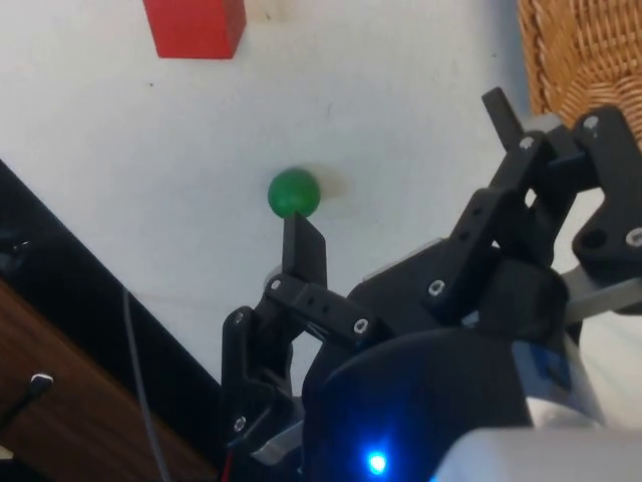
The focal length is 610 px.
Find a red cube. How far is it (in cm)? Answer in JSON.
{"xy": [194, 27], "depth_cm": 37.9}
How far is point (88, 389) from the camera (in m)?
0.94
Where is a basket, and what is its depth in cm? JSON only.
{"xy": [581, 50], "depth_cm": 39.6}
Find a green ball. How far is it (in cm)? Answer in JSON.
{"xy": [294, 191], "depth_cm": 49.6}
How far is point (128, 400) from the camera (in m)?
0.96
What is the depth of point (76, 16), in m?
0.44
